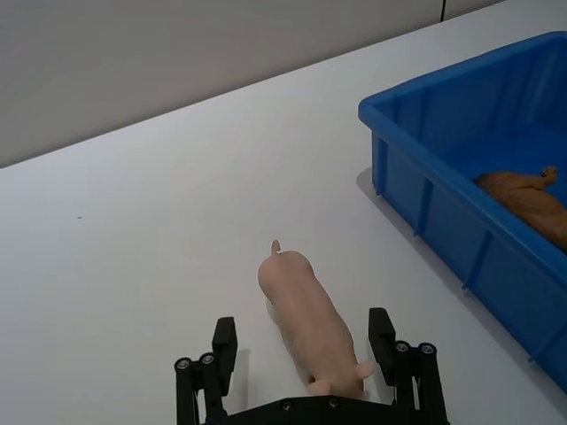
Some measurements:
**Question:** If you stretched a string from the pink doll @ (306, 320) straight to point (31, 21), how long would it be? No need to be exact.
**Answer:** Straight line: 369 millimeters.

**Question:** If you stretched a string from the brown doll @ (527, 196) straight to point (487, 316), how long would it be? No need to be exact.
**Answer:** Straight line: 71 millimeters.

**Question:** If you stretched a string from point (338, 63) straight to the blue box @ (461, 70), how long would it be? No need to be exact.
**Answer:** Straight line: 216 millimeters.

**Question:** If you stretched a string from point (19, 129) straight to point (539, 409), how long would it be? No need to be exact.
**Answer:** Straight line: 482 millimeters.

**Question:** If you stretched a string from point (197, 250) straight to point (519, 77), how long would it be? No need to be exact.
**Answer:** Straight line: 270 millimeters.

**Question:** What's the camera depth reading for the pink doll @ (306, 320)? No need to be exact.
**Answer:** Approximately 152 millimeters.

